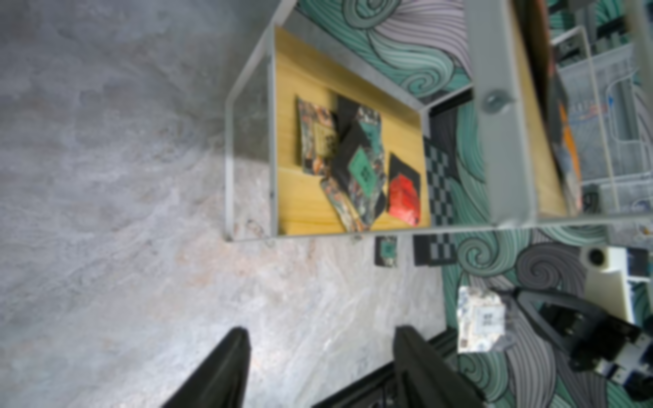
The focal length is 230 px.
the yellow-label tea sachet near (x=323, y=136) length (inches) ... 3.0
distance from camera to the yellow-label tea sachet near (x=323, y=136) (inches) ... 9.6
